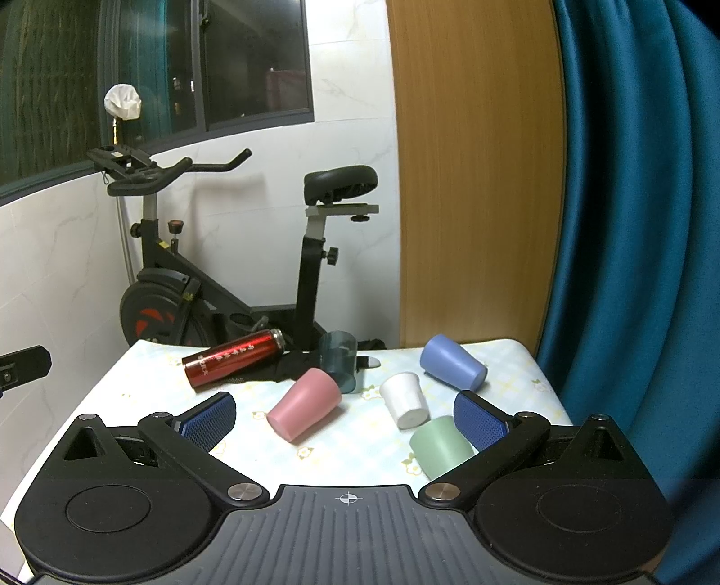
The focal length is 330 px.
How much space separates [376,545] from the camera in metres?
0.043

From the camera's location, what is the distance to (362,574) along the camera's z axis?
0.037 metres

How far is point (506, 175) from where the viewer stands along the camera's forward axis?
464mm

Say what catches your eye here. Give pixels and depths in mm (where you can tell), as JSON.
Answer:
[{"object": "wooden panel", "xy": [477, 180], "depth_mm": 472}, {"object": "red metal bottle", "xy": [234, 363]}, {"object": "white cup", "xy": [404, 399], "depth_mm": 390}, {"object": "small table", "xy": [149, 383], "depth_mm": 450}, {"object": "dark clear cup", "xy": [339, 359]}, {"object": "pink cup", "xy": [304, 408], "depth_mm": 392}]

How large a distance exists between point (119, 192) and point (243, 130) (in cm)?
59.3

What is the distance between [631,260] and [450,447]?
362 mm

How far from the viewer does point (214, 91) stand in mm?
952

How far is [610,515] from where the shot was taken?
3.9 centimetres

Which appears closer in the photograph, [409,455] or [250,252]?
[409,455]

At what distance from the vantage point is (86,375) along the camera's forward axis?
942 millimetres

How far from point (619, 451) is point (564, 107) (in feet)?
1.808

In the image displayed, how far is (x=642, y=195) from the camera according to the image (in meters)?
0.319

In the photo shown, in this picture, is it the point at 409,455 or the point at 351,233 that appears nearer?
the point at 409,455

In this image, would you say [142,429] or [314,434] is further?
[314,434]

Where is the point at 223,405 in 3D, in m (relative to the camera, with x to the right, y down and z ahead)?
(-0.050, 0.034, 0.107)

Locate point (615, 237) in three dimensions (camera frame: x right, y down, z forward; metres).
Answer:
(0.368, -0.107, 0.386)

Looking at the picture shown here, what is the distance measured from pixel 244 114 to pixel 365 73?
1.478 ft

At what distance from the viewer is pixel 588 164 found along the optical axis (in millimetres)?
394
